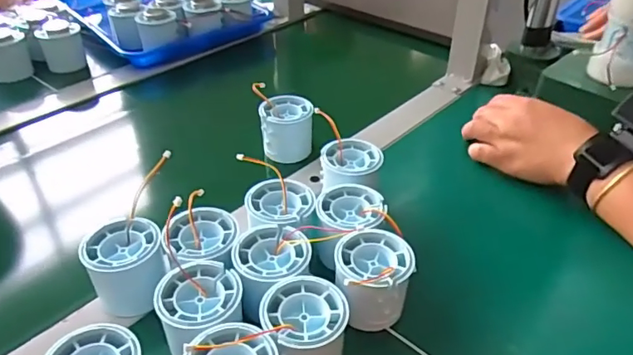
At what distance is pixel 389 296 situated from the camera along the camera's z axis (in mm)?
350

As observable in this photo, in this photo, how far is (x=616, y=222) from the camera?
0.433 m

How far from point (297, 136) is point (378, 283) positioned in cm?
22.7

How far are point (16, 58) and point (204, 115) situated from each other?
0.863 feet

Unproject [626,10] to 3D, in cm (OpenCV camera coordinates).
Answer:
(32.9, -17.7, 54.6)

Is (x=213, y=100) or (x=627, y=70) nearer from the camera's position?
(x=627, y=70)

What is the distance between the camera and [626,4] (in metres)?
0.545

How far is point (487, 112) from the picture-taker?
0.534 m

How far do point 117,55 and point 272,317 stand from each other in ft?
1.690

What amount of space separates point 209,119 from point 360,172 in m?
0.427

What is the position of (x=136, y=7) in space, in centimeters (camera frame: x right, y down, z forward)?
(-26.0, -24.7, 74.6)

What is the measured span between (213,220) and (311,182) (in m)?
0.140

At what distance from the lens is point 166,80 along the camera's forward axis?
0.761 meters

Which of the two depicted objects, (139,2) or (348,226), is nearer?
(348,226)

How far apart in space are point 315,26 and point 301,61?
0.064m

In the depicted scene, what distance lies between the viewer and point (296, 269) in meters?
0.355

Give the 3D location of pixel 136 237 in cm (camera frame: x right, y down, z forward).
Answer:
(-13.4, 4.5, 38.4)

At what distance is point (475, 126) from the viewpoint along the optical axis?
1.745 feet

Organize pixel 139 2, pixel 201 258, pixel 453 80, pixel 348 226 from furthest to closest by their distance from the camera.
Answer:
pixel 139 2 → pixel 453 80 → pixel 348 226 → pixel 201 258

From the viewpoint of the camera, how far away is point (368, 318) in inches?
14.73

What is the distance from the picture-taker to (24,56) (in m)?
0.690

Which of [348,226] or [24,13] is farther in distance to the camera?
[24,13]

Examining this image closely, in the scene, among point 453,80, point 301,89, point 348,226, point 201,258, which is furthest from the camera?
point 301,89
